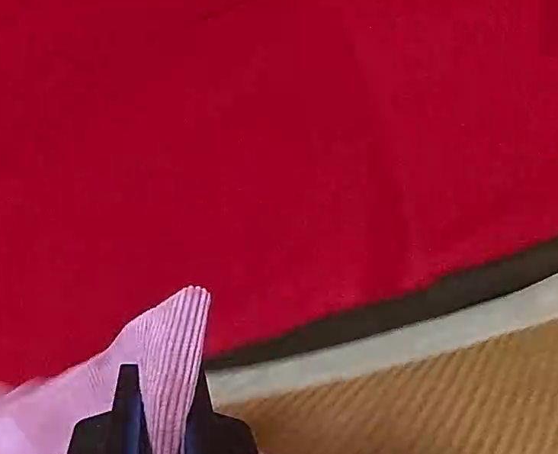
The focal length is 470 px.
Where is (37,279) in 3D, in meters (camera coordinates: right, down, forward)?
(-0.235, 0.052, 0.415)

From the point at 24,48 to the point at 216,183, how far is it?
266 mm

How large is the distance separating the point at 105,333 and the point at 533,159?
468 mm

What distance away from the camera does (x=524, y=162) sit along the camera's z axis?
0.439m

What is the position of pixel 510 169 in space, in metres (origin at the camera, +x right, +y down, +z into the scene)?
(0.241, -0.059, 0.437)

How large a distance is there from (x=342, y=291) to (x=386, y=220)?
7.6 centimetres

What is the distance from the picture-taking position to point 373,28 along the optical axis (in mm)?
442

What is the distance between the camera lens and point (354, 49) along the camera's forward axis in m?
0.439

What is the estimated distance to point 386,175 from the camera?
429 mm

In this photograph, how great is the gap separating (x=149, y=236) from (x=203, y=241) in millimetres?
52

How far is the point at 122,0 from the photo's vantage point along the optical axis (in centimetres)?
43.4

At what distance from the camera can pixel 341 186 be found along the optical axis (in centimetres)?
42.8

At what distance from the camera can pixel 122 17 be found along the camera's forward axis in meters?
0.434

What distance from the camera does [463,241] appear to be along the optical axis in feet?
1.383

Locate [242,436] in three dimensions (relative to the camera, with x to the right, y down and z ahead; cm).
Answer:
(-0.6, 4.4, 9.2)

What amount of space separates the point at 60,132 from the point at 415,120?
35.2 cm

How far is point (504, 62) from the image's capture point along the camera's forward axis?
443 mm
